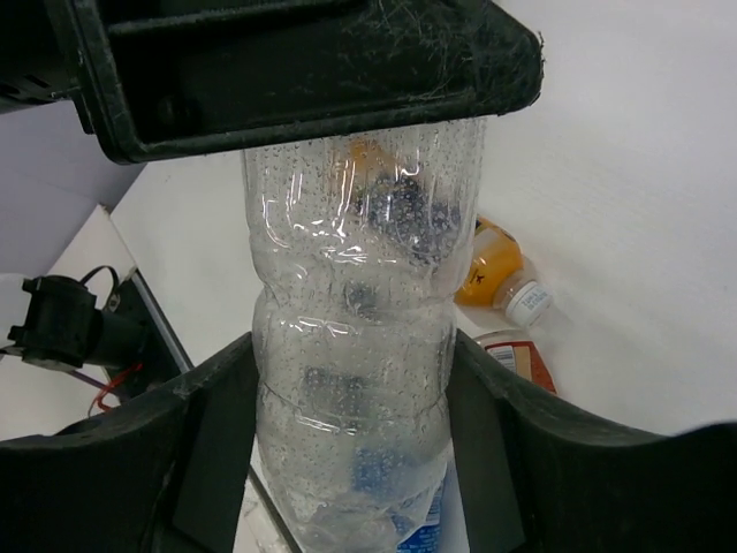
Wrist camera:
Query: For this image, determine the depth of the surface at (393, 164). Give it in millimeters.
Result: Its depth is about 108 mm.
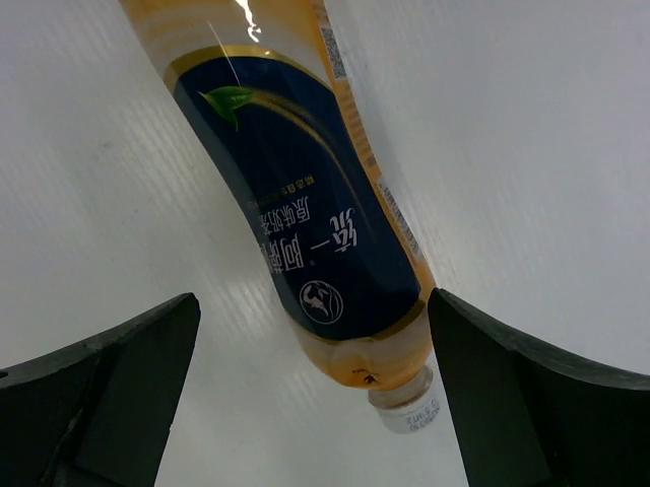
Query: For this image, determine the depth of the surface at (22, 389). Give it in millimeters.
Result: Its depth is about 65 mm.
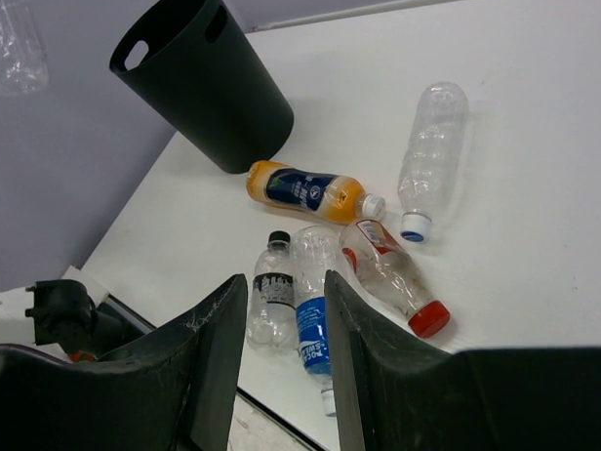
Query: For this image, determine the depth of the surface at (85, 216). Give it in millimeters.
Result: Its depth is about 820 mm.
